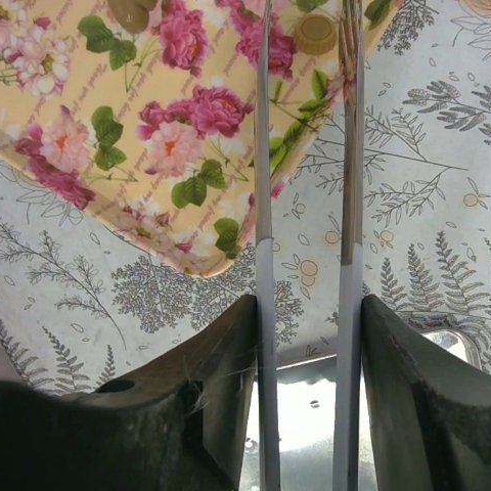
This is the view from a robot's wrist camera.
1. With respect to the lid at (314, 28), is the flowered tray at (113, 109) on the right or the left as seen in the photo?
left
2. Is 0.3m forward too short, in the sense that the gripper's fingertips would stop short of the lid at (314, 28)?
no
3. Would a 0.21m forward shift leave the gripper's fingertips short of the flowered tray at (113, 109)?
no
